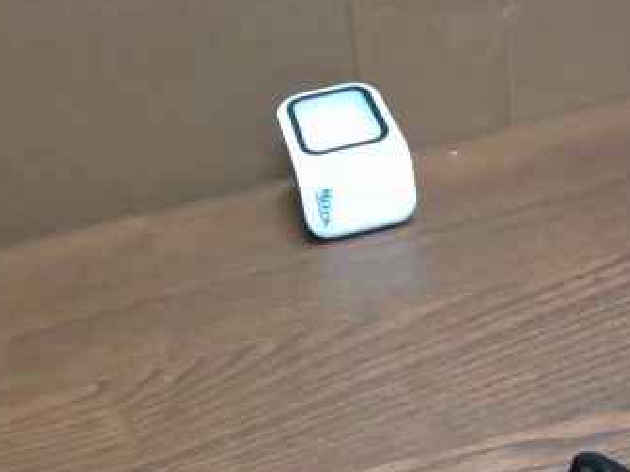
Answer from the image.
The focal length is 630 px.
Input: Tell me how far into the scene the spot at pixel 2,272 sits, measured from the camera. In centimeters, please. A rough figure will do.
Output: 55 centimetres
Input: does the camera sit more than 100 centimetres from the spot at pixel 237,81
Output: no
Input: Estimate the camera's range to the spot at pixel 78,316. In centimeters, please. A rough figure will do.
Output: 46 centimetres
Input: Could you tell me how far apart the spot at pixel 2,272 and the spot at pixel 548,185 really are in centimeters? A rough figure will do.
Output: 48 centimetres
